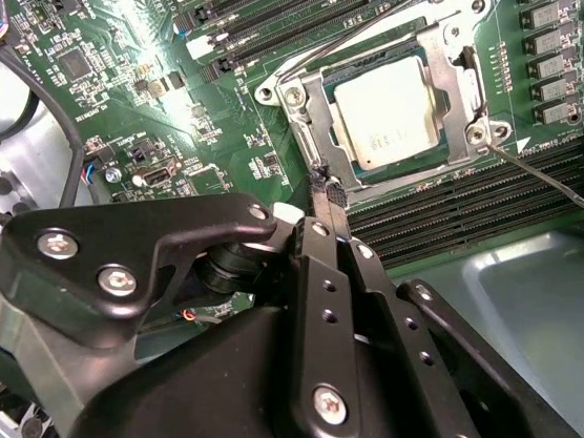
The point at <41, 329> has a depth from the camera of 7cm.
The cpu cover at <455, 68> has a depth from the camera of 16cm.
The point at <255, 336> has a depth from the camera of 8cm.
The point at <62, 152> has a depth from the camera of 22cm.
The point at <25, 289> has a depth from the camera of 7cm.
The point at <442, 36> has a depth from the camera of 17cm.
